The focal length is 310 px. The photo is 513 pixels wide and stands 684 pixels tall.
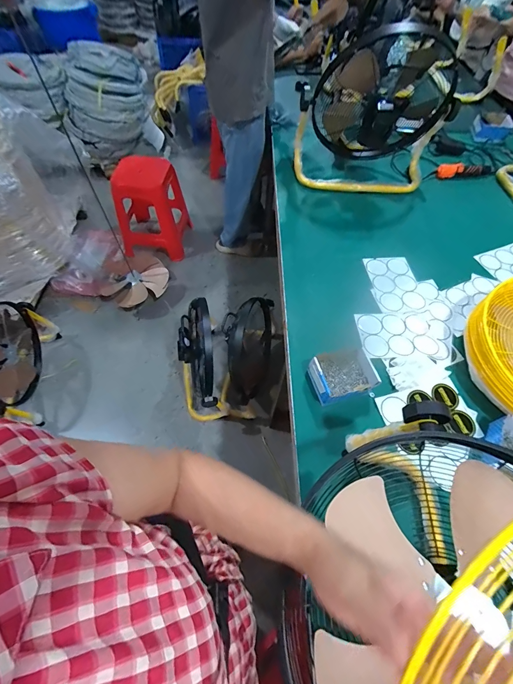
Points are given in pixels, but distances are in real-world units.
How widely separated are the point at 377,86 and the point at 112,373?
5.289 ft

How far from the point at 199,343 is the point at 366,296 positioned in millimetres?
714

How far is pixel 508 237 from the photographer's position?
1.079m

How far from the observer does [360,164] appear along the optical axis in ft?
4.091

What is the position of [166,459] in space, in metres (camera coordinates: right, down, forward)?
(-0.105, 0.137, 0.364)

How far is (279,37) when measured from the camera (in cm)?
122.8

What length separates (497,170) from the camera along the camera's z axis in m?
1.230

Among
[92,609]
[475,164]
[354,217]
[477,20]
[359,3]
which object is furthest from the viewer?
[359,3]

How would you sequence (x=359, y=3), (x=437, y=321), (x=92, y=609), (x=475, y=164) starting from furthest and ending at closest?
(x=359, y=3) → (x=475, y=164) → (x=437, y=321) → (x=92, y=609)

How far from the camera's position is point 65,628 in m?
0.176

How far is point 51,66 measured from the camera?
1.918 meters

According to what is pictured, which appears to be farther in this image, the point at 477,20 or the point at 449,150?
the point at 477,20

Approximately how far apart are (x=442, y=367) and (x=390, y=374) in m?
0.147

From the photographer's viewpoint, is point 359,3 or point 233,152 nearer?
point 233,152

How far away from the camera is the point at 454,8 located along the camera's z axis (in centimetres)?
161.7

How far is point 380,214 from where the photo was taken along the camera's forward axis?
3.711 ft

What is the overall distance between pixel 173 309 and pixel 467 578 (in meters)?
1.665

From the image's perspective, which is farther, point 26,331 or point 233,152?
point 26,331

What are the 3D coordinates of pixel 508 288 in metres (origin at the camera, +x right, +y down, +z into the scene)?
(0.647, -0.137, 0.804)

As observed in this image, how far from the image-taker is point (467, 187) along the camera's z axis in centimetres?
120.3

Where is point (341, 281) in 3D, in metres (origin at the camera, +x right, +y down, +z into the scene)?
(0.264, -0.187, 0.973)

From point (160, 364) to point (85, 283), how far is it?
2.340ft

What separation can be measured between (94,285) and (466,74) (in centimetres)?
262.2
